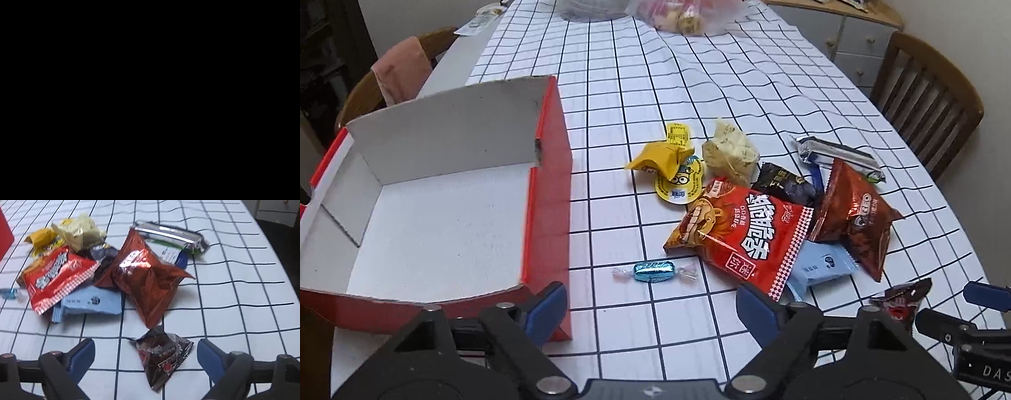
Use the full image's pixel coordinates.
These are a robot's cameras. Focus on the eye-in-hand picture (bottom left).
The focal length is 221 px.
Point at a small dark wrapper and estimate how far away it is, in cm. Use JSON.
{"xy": [163, 356], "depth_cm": 19.6}
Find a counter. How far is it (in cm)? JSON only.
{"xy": [225, 255], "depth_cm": 31.1}
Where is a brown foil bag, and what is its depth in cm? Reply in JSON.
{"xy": [148, 279], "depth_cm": 23.7}
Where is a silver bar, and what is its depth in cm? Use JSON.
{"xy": [172, 236], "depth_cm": 31.0}
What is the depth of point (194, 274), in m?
0.293
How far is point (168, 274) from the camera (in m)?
0.243
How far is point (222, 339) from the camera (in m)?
0.228
